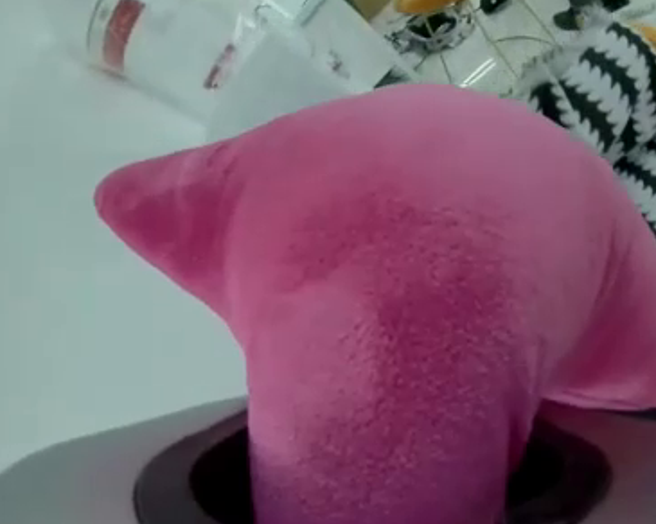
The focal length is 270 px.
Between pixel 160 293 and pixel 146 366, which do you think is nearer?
pixel 146 366

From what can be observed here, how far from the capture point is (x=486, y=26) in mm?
1058

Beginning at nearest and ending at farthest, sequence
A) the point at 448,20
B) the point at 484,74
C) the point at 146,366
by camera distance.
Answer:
the point at 146,366
the point at 484,74
the point at 448,20

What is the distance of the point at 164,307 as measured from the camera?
343 millimetres

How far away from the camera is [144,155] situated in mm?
447

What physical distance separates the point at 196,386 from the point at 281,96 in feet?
1.737

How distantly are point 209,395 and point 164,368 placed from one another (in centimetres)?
6.3

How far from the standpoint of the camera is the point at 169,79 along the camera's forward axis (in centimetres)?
49.4

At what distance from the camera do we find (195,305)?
1.216ft

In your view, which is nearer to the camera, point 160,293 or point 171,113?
point 160,293

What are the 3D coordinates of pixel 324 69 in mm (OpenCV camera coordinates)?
(-20, -385, 481)

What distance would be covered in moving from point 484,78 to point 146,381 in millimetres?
1507

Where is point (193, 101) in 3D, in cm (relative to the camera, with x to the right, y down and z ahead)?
(-31.2, -35.2, 54.2)

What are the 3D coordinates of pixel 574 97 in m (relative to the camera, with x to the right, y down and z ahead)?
(0.276, -0.198, 0.205)

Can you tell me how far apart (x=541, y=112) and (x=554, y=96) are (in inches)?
1.08

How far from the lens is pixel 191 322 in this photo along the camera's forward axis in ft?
1.163

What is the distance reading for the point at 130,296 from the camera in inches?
12.65

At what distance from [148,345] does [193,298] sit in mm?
90

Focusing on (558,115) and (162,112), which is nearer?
(558,115)

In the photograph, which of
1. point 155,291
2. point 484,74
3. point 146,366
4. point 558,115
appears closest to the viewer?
point 558,115

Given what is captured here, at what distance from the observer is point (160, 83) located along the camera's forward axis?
1.634ft

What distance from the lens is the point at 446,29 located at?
4.129 feet

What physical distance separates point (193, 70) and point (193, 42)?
0.059 meters
